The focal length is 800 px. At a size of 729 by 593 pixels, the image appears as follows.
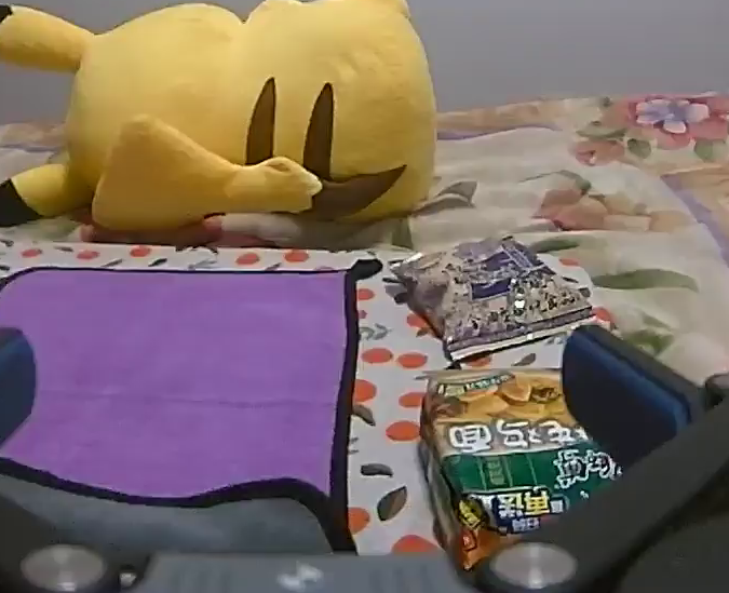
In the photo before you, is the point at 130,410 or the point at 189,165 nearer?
the point at 130,410

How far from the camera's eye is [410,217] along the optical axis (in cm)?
82.2

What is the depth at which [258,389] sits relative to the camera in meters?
0.502

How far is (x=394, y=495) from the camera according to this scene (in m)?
0.411

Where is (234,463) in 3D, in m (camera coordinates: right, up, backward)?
(-0.070, -0.094, -0.434)

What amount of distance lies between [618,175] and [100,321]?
0.614 metres

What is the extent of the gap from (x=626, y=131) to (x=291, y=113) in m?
0.500

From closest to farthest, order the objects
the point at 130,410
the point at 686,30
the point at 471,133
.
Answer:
the point at 130,410, the point at 471,133, the point at 686,30

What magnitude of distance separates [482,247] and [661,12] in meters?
1.385

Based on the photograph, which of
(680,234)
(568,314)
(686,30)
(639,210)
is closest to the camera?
(568,314)

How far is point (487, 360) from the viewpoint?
538mm

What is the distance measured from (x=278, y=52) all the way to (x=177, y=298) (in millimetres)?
286

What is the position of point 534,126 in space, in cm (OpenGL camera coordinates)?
(22.9, 22.1, -103.9)

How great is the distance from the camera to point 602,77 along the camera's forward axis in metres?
1.781

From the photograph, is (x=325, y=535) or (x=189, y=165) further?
(x=189, y=165)

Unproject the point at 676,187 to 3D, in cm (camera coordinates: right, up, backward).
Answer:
(36.1, 11.4, -86.9)

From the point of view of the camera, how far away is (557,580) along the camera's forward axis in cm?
6.3

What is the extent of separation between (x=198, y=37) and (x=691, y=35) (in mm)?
1394

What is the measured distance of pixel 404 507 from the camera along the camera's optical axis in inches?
15.78

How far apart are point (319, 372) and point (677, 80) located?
5.162 ft

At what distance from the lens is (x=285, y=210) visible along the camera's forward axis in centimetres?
74.8

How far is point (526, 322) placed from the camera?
0.562m

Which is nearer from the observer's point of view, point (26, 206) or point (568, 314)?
point (568, 314)
